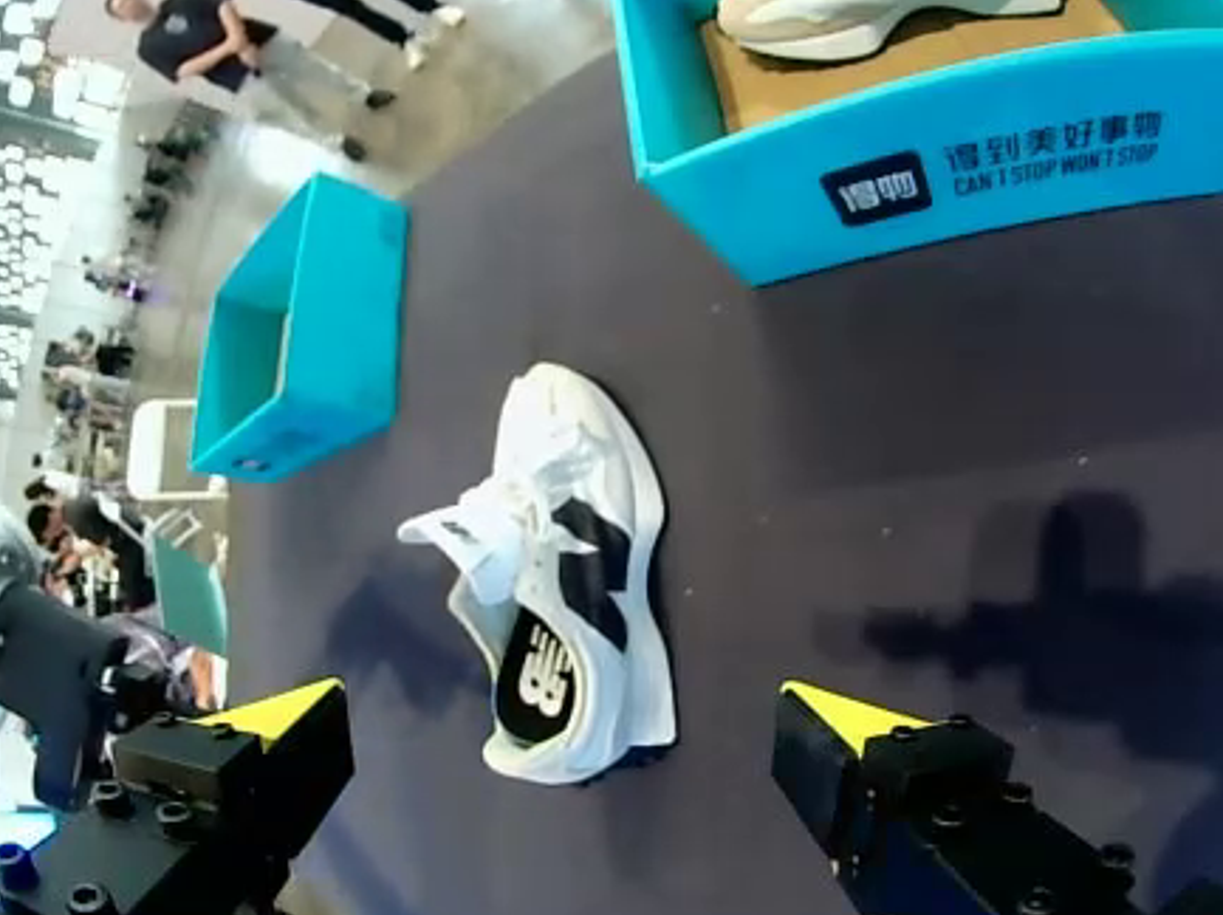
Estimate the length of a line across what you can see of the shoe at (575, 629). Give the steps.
Physical size ≈ 24.1 cm
Opposite edges: (497, 426), (624, 756)
Apparent size = √((624 - 497)² + (756 - 426)²) = 354 px
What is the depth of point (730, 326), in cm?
38.6
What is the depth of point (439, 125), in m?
2.23
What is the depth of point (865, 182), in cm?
25.1
